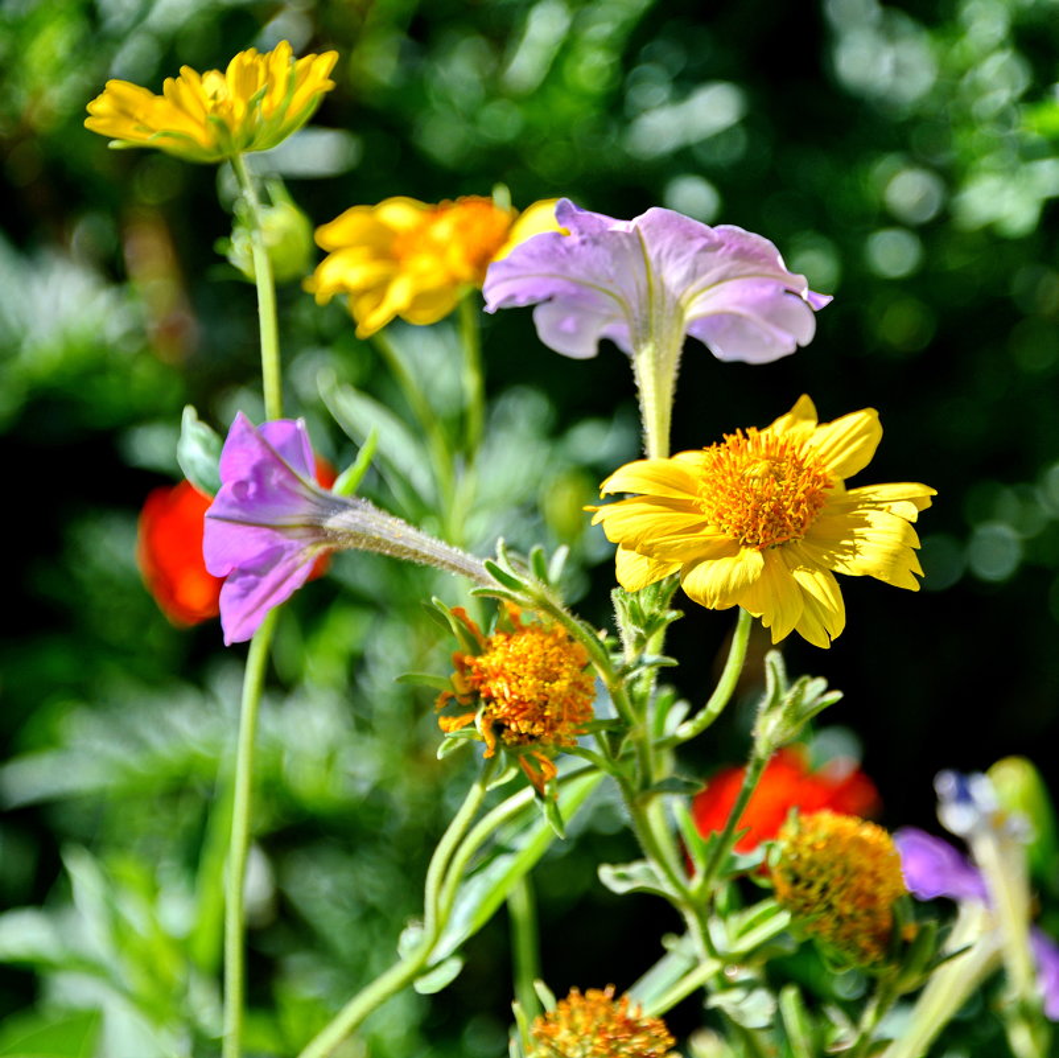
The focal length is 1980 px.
Input: Depth reading at the spot at pixel (x=921, y=871)?
Output: around 345 millimetres
Input: what is distance of the yellow disc floret at (x=522, y=691) to the camera
Output: around 267 millimetres
Input: Work out how far the small purple flower at (x=655, y=285) is from the camera's viewpoint.
Output: around 296 millimetres
Input: the depth at the yellow flower at (x=767, y=521)?
Output: around 271 millimetres
Input: How far do you reckon the small purple flower at (x=655, y=285) is from the yellow flower at (x=767, y=521)?
Output: around 45 millimetres
Input: If I'm looking through this camera, how far away is the spot at pixel (x=692, y=502)?
Output: around 277 millimetres
